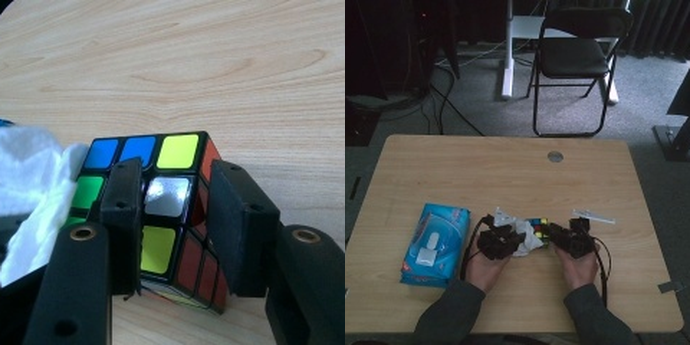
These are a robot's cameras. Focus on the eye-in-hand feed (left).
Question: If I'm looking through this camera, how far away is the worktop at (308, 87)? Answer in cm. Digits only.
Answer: 17.8

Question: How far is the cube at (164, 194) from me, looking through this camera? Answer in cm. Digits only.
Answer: 9.3

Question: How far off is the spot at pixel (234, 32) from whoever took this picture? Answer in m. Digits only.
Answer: 0.229

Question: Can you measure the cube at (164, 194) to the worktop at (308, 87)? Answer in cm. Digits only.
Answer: 12.6

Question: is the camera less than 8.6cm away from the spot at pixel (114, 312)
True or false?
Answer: False.

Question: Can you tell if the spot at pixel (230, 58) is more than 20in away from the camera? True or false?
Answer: False.

